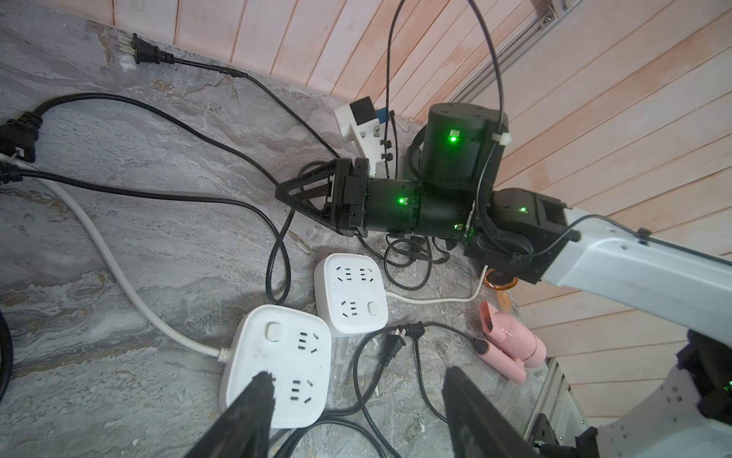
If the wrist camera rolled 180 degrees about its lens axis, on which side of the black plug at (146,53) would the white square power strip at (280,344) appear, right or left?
Left
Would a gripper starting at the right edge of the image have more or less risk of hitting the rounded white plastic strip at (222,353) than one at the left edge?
Less
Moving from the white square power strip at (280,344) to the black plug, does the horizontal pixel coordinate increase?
No
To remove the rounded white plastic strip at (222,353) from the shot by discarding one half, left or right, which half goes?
Left
